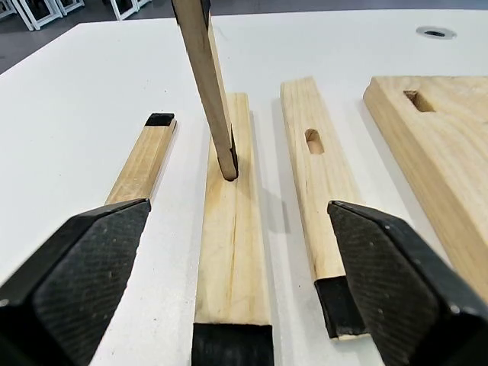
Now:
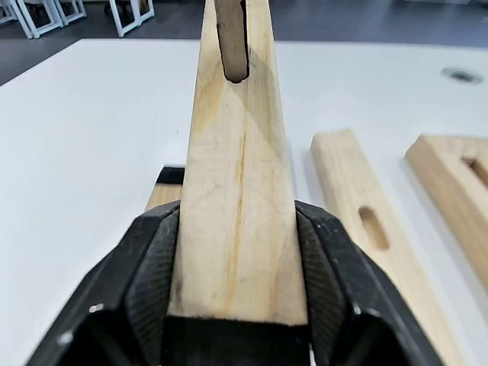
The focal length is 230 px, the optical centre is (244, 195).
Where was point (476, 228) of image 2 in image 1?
[401, 139]
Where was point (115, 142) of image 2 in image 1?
[110, 100]
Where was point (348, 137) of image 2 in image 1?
[309, 81]
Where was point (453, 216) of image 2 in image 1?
[388, 136]
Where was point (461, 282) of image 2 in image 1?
[386, 183]
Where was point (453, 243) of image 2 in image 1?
[387, 158]
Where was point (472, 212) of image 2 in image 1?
[399, 128]
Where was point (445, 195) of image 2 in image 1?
[385, 121]
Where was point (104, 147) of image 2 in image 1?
[101, 103]
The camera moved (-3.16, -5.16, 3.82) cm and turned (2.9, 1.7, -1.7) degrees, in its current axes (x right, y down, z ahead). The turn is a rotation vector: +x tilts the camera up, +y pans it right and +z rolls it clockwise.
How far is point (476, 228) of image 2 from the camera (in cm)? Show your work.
Same point in image 1: (401, 139)
Lens distortion: small
With the camera's turn undone = (401, 139) rotated by (-2.9, -1.7, 1.7) degrees = (391, 157)
Shift in x = 391 - 476 = -85 px
Pixels from centre = 391 - 244 = 147 px
Depth = (focal length * move right - pixels from centre * move ahead) / shift = (230 * (-3.16) - 147 * 3.82) / (-85) = (-726.8 - 561.54) / (-85) = -1288.34 / (-85) = 15.2 cm
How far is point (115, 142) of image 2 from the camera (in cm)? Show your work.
Same point in image 1: (110, 100)
Lens distortion: small
With the camera's turn undone = (110, 100) rotated by (-2.9, -1.7, 1.7) degrees = (106, 108)
Shift in y = 108 - 142 = -34 px
Pixels from centre = 108 - 195 = -87 px
Depth = (focal length * move down - pixels from centre * move ahead) / shift = (230 * (-5.16) - (-87) * 3.82) / (-34) = (-1186.8 - (-332.34)) / (-34) = -854.46 / (-34) = 25.1 cm
